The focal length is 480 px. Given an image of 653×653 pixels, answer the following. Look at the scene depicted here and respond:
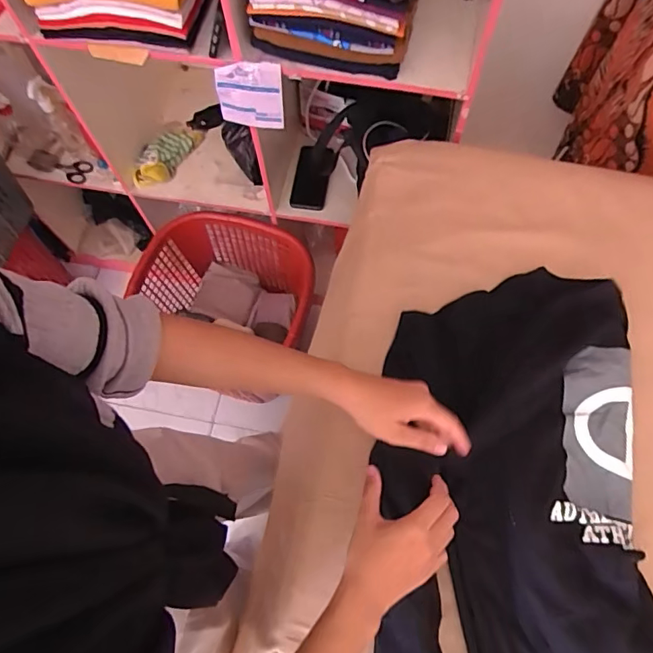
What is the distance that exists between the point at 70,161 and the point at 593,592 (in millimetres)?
1305

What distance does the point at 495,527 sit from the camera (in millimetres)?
526

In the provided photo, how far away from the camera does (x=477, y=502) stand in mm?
539

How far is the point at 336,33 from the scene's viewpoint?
2.189 ft

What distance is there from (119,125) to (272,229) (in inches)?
21.89

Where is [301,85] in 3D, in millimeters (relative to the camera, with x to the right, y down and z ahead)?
(-53, -516, 1052)

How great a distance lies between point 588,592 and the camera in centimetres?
48.7

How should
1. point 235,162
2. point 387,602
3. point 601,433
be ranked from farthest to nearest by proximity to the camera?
point 235,162 > point 601,433 > point 387,602

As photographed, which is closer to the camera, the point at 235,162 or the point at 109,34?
the point at 109,34

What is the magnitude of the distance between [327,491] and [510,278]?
36.1 centimetres

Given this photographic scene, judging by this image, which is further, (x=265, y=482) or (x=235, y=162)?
(x=235, y=162)

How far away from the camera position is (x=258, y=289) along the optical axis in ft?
4.417

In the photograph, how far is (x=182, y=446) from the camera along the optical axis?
66.1 cm

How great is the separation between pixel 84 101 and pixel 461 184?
1066 millimetres

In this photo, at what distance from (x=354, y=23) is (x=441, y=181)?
234mm

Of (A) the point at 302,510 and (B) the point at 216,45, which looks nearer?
(A) the point at 302,510

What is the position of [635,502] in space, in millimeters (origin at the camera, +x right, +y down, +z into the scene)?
(357, 204, 562)

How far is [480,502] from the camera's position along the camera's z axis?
1.767 ft

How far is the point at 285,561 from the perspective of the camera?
565mm

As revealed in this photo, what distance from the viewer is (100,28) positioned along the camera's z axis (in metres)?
0.729

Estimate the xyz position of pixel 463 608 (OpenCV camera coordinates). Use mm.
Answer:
(148, 306, 518)

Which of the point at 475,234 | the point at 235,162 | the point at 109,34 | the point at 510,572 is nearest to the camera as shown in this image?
the point at 510,572

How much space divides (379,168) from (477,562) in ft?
1.804
